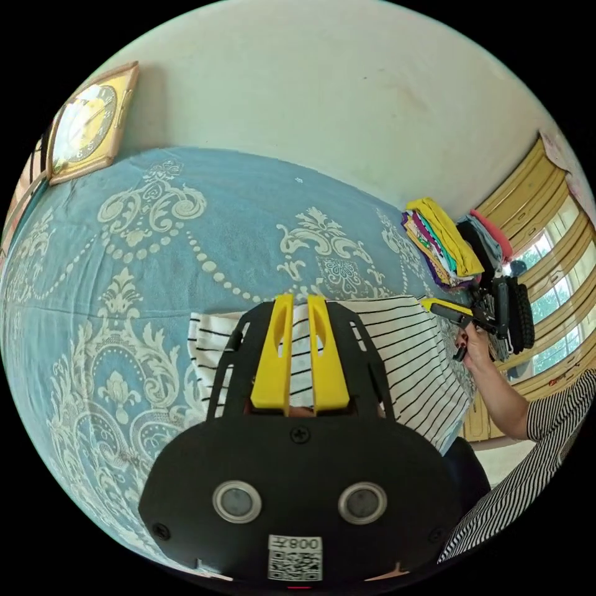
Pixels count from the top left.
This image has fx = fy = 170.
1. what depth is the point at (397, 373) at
0.359 m.
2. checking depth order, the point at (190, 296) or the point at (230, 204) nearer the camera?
The point at (190, 296).
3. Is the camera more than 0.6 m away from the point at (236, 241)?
No.
